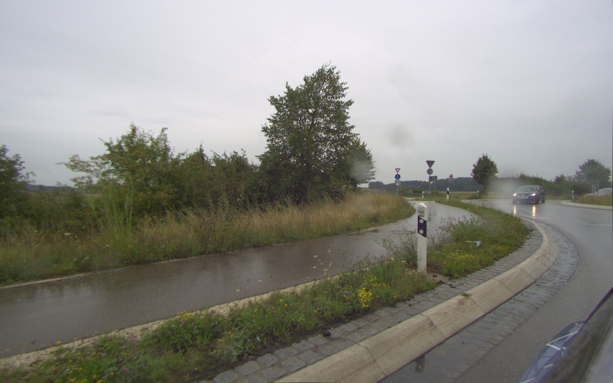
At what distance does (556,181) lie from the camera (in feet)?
155

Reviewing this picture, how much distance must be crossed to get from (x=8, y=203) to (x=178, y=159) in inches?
171

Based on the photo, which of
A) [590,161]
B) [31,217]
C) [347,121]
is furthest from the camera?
[590,161]

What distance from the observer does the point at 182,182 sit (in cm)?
1086

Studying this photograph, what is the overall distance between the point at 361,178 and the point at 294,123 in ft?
72.4

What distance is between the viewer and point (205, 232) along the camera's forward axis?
21.9 ft

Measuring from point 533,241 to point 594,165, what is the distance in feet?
156

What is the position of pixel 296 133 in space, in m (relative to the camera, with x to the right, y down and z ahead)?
(-0.23, -1.96, 11.97)

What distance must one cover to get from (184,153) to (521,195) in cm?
2584

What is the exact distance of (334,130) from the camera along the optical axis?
13.6 meters

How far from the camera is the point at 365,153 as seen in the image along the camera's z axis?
107ft

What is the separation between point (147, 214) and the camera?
1034 cm

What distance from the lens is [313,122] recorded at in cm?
1400

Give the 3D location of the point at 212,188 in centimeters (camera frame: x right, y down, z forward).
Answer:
(-326, 1, 1154)

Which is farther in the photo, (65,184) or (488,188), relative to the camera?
(488,188)

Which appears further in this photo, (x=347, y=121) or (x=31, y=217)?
(x=347, y=121)

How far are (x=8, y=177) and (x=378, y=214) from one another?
10926mm

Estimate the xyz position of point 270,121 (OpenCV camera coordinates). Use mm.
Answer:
(-1393, -2801, 13817)

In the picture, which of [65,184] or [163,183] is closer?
[65,184]

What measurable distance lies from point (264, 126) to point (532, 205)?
23.0 m

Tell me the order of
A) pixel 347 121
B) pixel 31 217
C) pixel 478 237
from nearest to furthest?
pixel 478 237 → pixel 31 217 → pixel 347 121

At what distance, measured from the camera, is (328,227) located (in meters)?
8.26

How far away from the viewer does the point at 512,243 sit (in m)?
6.86
